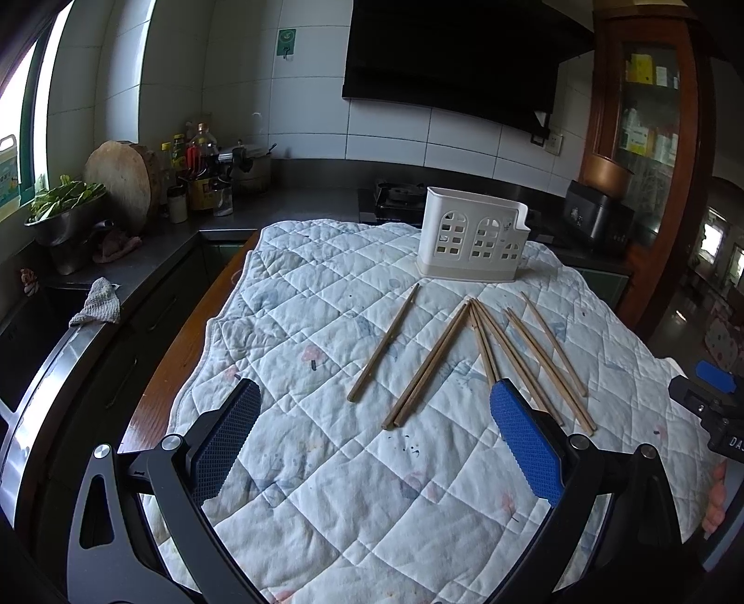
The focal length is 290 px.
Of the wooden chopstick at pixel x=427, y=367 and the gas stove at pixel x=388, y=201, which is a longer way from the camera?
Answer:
gas stove
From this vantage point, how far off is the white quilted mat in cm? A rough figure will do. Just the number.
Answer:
18
